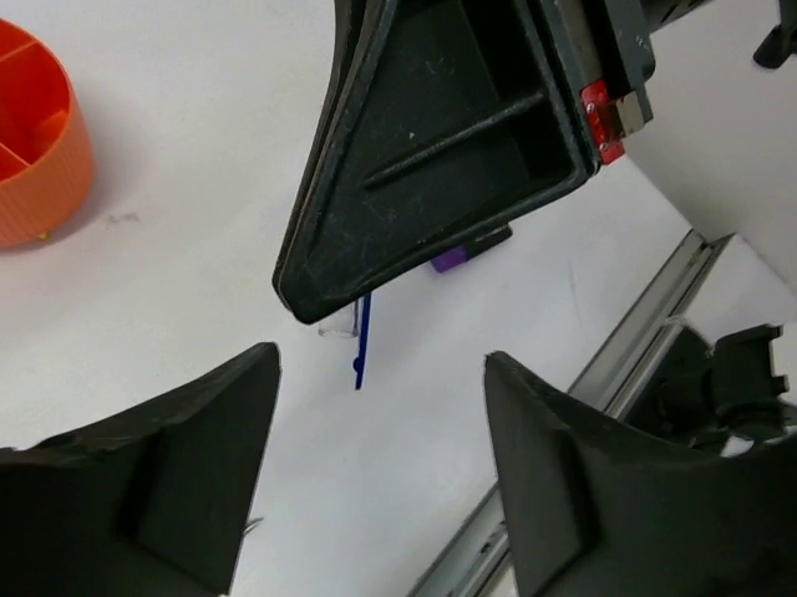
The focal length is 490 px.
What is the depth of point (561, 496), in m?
0.077
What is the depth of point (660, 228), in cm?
63.1
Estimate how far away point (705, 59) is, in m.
0.573
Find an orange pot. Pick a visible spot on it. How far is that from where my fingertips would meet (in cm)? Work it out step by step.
Where the fingertips would meet: pixel (378, 357), depth ≈ 14.9 cm
Orange pot: pixel (29, 199), depth ≈ 32.7 cm
Forward = object depth - fingertip depth = 32.7 - 14.9 = 17.8 cm
Right of the fingertips ≈ -24.4 cm
Down from the fingertips ≈ -8.7 cm
Straight-line distance = √(forward² + right² + down²) = √(17.8² + (-24.4)² + (-8.7)²) = 31.4 cm
